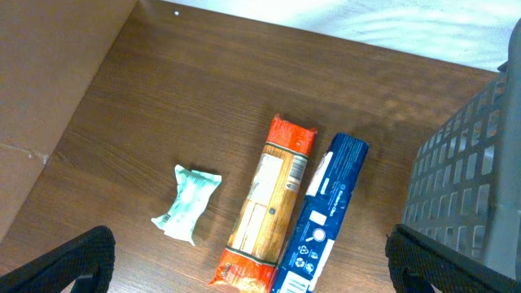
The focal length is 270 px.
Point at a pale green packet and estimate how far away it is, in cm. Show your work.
Position in the image: (198, 183)
Endpoints: (171, 236), (198, 171)
Size in the image = √((198 − 171)² + (236 − 171)²) = 70 px
True size ≈ 11.6 cm
Distance = focal length × true size / size in the image = 270 × 11.6 / 70 = 44.7 cm
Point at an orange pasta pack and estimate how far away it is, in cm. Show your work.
Position in the image: (247, 264)
Endpoints: (246, 200), (290, 217)
Size in the image = √((290 − 246)² + (217 − 200)²) = 47 px
True size ≈ 7.6 cm
Distance = focal length × true size / size in the image = 270 × 7.6 / 47 = 43.7 cm
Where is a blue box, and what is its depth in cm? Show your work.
Position in the image: (331, 185)
Endpoints: (301, 210), (340, 225)
Size in the image = √((340 − 301)² + (225 − 210)²) = 42 px
True size ≈ 6.0 cm
Distance = focal length × true size / size in the image = 270 × 6.0 / 42 = 38.6 cm
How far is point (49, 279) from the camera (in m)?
0.062
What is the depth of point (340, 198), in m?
0.386
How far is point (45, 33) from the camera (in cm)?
44.9
